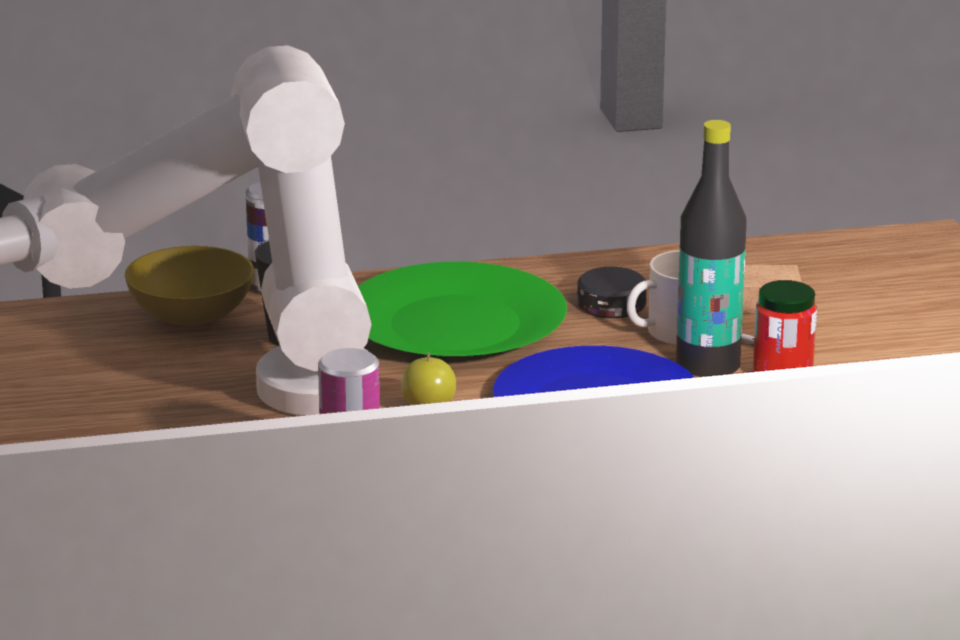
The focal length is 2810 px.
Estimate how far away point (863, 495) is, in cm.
279.9
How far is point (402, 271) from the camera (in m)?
3.493
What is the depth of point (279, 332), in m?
3.139
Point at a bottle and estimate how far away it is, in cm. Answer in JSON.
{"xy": [711, 265], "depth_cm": 321.5}
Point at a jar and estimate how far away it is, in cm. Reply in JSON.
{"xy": [784, 326], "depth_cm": 320.4}
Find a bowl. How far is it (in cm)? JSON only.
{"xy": [189, 283], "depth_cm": 347.6}
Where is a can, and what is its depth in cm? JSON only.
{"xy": [609, 291], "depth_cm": 341.0}
